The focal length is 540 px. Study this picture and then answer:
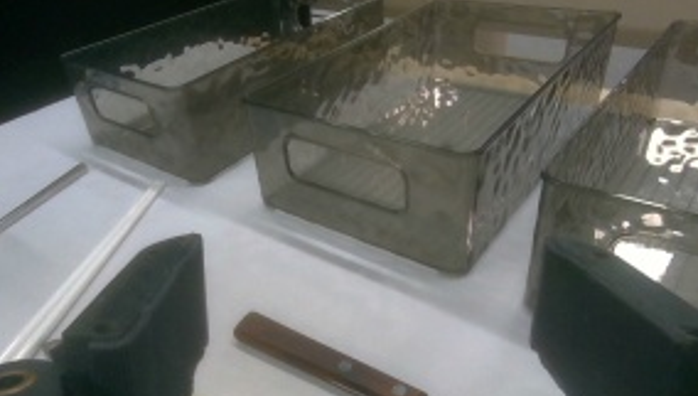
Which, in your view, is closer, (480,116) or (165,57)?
(480,116)

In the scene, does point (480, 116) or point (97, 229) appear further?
point (480, 116)

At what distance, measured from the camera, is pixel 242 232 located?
1.116ft

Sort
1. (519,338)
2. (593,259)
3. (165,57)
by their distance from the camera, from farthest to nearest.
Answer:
(165,57) → (519,338) → (593,259)

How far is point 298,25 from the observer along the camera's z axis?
1.992 ft

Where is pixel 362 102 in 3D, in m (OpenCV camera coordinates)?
(0.010, -0.077, 0.438)

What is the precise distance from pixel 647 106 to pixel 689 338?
1.228ft

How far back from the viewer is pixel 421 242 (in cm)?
29.3

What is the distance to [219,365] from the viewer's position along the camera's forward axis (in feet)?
0.816

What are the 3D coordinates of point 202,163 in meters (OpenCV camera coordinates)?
(-0.107, -0.025, 0.388)

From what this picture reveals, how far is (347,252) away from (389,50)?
0.206 metres

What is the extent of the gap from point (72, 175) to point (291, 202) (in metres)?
0.198

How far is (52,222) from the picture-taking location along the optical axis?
364 millimetres

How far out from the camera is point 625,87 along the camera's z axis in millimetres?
320

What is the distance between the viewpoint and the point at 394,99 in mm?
478

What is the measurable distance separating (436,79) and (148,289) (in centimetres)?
47.9

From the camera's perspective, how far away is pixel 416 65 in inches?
19.45

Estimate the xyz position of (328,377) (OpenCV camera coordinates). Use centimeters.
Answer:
(-0.9, 8.0, 23.2)

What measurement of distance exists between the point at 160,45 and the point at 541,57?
342mm

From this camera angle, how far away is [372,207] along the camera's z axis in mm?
301

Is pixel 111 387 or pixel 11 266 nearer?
pixel 111 387

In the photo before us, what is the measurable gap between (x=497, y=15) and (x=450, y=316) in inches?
12.07

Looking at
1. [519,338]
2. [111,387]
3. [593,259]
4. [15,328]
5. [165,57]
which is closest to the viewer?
[111,387]
